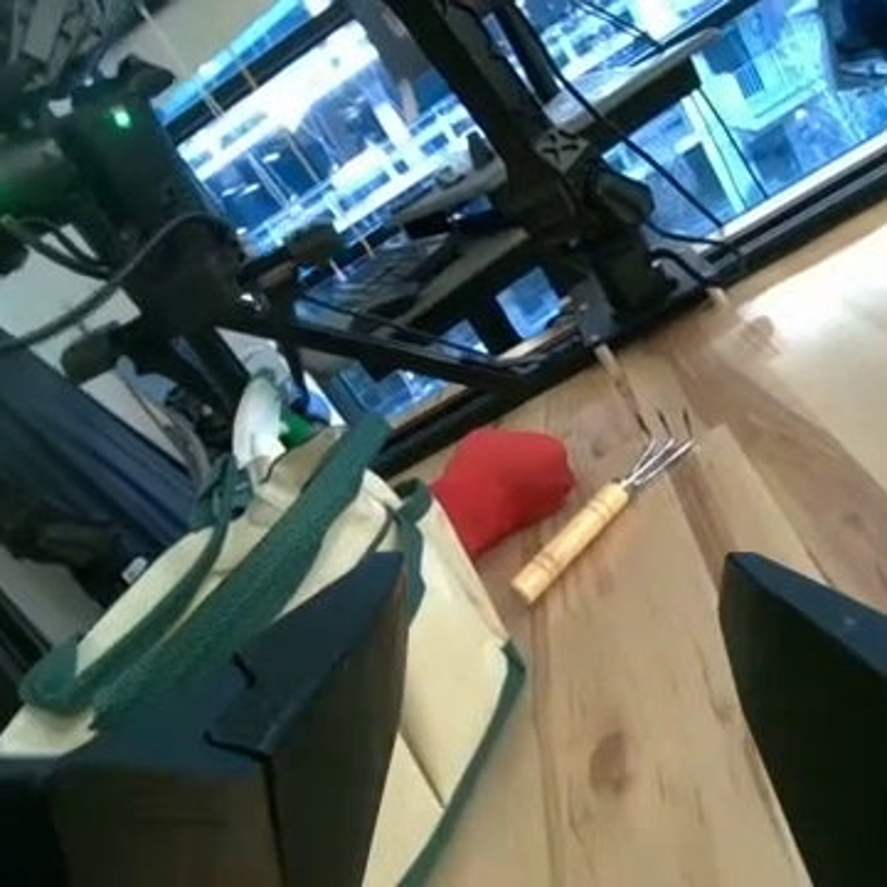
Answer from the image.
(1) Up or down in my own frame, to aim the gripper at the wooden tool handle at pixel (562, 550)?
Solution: down
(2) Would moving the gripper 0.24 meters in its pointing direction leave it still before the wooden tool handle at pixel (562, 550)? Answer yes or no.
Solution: yes
